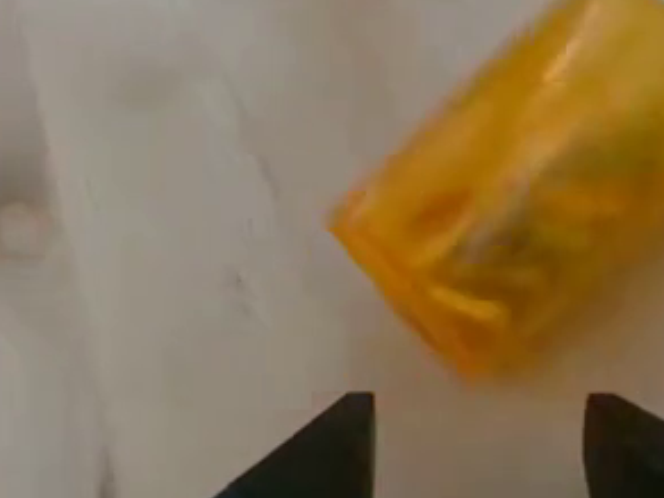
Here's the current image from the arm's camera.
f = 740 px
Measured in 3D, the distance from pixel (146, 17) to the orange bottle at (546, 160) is 14 cm.
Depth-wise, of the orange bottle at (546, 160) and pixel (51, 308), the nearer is the orange bottle at (546, 160).
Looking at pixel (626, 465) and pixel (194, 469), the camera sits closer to pixel (626, 465).
